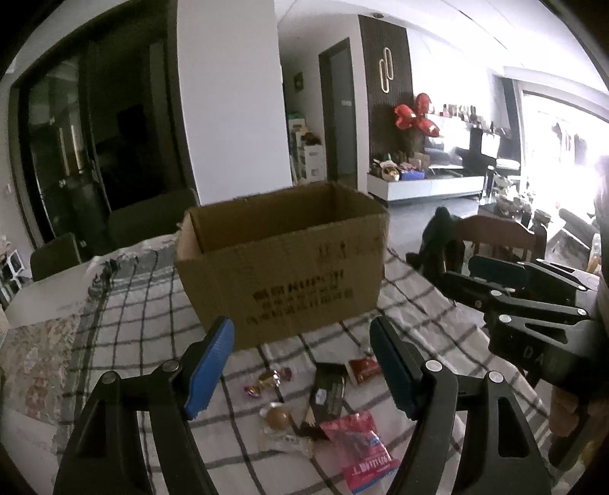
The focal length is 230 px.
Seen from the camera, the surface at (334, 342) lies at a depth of 0.9 ft.
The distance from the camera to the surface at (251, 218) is 1.1 ft.
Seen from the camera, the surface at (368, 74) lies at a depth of 5.9 ft.
